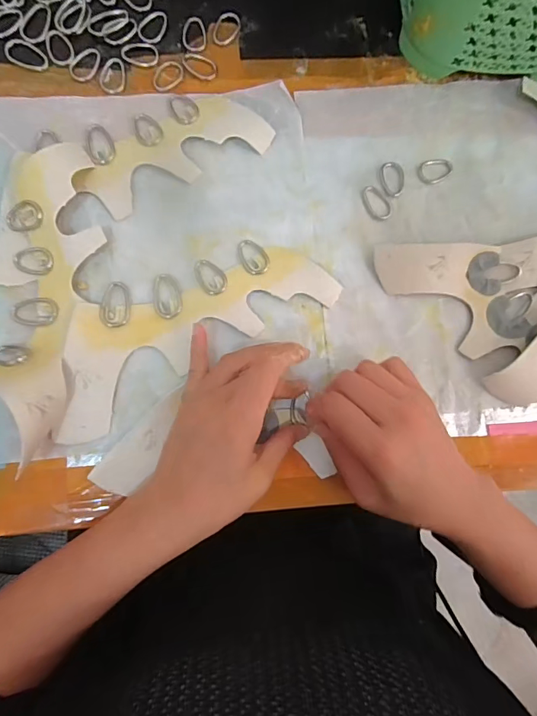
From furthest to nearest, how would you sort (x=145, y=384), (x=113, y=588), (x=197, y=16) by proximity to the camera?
(x=197, y=16) > (x=145, y=384) > (x=113, y=588)

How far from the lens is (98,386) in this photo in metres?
0.31

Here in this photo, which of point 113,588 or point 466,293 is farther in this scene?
point 466,293

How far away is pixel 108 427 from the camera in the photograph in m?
0.31

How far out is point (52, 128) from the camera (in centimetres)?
32.6

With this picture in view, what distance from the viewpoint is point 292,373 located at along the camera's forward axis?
0.33 m

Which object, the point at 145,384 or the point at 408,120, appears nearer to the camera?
the point at 145,384

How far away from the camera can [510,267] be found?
13.38 inches

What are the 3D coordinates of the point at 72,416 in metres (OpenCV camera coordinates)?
(-0.138, 0.041, 0.304)

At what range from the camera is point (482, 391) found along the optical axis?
1.105 ft

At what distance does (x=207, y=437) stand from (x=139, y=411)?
78mm

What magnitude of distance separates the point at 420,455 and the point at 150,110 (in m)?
0.32

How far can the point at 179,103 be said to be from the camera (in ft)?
1.11

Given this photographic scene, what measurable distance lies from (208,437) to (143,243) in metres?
0.16

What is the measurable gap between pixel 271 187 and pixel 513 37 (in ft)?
0.67

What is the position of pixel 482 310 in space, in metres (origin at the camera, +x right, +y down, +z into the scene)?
(0.169, -0.037, 0.341)

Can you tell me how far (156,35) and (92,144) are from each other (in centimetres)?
10.9

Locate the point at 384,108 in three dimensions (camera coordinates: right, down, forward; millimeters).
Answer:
(95, -204, 352)

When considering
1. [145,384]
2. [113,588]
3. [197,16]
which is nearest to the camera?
[113,588]

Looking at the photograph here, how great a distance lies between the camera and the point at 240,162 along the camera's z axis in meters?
0.34

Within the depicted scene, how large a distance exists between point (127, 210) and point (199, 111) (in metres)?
0.10

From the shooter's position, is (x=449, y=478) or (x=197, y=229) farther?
(x=197, y=229)

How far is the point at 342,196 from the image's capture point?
343 millimetres
